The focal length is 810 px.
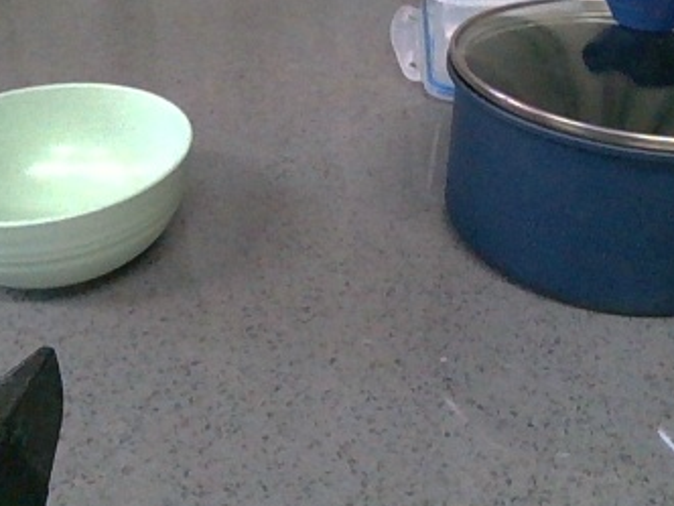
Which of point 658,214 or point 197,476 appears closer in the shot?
point 197,476

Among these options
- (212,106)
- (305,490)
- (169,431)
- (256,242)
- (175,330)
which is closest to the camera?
(305,490)

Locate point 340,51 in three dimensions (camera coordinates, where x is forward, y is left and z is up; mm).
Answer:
(618, -2, 156)

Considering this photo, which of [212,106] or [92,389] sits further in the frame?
[212,106]

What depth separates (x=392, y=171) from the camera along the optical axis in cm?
46.2

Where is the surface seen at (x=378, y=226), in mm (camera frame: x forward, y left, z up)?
(413, -21, 14)

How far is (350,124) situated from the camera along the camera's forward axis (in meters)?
0.512

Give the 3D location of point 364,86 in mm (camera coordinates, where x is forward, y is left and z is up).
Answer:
(562, -19, 117)

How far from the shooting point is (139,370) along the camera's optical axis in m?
0.325

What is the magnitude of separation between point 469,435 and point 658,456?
0.219 ft

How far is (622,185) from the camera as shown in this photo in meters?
0.319

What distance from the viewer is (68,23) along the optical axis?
66.4cm

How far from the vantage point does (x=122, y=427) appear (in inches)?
11.81

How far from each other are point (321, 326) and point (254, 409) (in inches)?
2.16

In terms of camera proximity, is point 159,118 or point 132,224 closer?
point 132,224

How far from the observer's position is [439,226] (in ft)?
1.360

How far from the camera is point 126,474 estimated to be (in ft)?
0.928

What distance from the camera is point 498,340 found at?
345 mm

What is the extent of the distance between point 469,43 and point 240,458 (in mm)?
216

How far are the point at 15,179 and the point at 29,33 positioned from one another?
0.935 ft

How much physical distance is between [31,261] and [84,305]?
0.040 metres

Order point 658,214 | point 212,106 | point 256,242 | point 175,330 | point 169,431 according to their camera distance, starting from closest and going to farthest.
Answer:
1. point 169,431
2. point 658,214
3. point 175,330
4. point 256,242
5. point 212,106

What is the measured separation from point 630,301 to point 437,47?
0.265 metres
